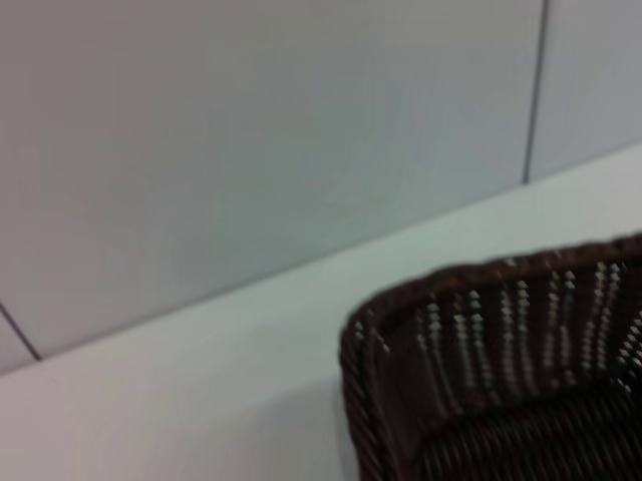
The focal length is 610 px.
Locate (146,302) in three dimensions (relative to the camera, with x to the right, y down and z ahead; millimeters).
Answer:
(-141, 50, 516)

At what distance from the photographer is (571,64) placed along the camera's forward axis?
19.46 inches

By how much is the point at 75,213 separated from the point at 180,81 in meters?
0.12

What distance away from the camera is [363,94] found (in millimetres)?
449

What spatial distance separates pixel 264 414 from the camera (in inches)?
17.66

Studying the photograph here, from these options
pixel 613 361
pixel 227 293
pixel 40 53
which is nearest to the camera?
pixel 40 53

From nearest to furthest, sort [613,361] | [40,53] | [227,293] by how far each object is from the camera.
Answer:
[40,53] < [613,361] < [227,293]

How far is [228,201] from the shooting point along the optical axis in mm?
472

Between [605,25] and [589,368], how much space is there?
0.26 meters

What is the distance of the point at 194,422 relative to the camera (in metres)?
0.45

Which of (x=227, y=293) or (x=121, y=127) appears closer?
(x=121, y=127)

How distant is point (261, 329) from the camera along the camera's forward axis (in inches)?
20.05

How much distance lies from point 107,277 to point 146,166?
11.4cm

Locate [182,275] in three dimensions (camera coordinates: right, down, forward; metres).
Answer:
(-0.110, 0.027, 0.510)

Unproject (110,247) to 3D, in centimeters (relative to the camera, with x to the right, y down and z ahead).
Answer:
(-15.3, 0.3, 46.1)

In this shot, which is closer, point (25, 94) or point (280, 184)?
point (25, 94)

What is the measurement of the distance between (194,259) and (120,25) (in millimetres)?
211

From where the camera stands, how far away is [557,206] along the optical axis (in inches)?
21.14

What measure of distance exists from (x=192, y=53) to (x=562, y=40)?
0.954ft

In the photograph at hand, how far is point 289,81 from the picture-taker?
41.6 cm

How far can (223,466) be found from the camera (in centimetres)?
42.4

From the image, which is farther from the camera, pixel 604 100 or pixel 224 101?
pixel 604 100

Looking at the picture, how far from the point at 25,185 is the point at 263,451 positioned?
237 mm
